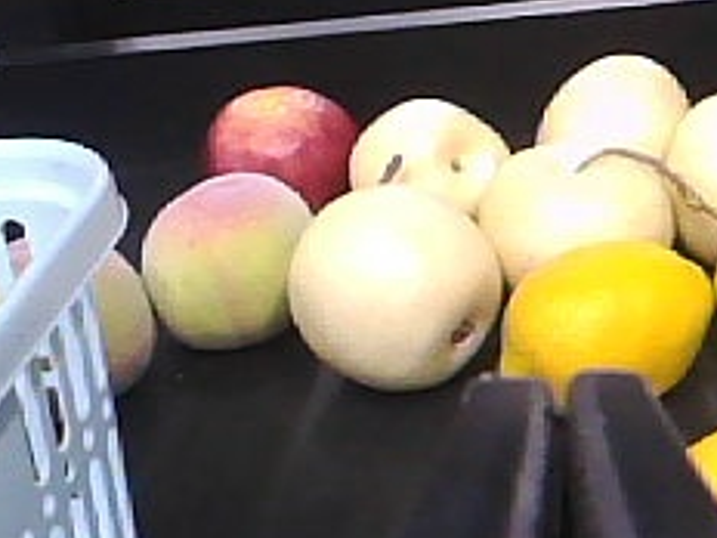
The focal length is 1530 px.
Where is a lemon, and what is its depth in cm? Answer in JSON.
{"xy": [610, 307], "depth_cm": 56.9}
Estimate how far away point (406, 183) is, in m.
0.636
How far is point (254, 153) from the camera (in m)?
0.720
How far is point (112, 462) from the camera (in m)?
0.506
